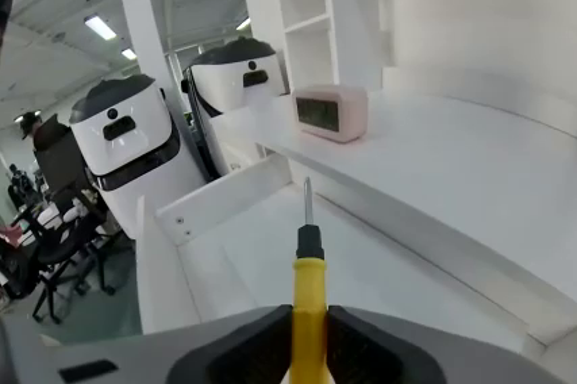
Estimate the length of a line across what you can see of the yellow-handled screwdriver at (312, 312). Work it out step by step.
True span ≈ 1.8 cm
Edges: (292, 312), (326, 312)
Apparent span = 326 − 292 = 34 px
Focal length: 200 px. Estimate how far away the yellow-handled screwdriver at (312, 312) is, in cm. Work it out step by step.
Depth = focal length × true span / apparent span = 200 × 1.8 / 34 = 10.6 cm
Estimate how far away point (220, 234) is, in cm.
35.7
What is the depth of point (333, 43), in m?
0.502
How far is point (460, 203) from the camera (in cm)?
16.5
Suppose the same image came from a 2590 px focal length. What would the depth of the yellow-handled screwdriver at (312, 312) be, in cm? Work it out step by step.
Depth = focal length × true span / apparent span = 2590 × 1.8 / 34 = 137.1 cm
